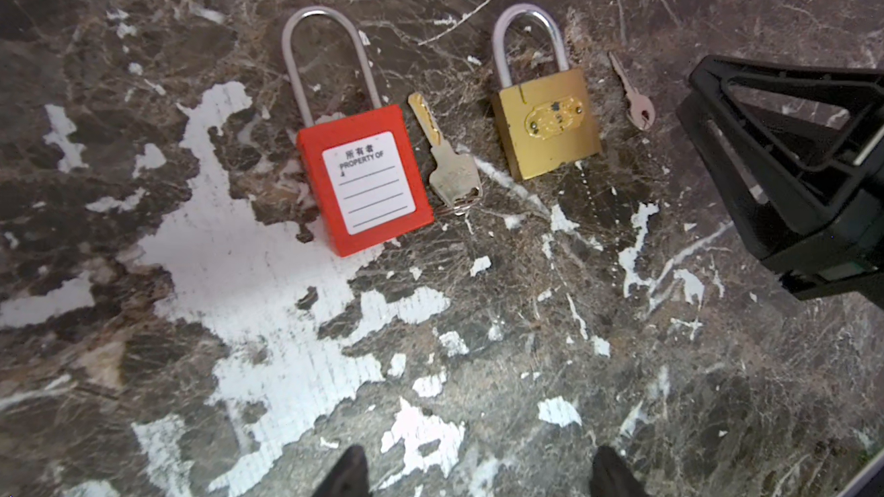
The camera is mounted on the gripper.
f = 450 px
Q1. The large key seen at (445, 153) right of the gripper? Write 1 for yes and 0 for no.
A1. 0

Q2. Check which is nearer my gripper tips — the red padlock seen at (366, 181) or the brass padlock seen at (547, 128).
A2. the red padlock

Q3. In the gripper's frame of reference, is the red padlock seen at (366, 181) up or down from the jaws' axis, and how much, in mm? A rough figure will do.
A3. up by 23 millimetres

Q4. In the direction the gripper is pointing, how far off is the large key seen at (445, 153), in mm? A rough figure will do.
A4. 128 millimetres

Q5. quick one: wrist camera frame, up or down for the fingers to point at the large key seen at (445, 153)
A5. up

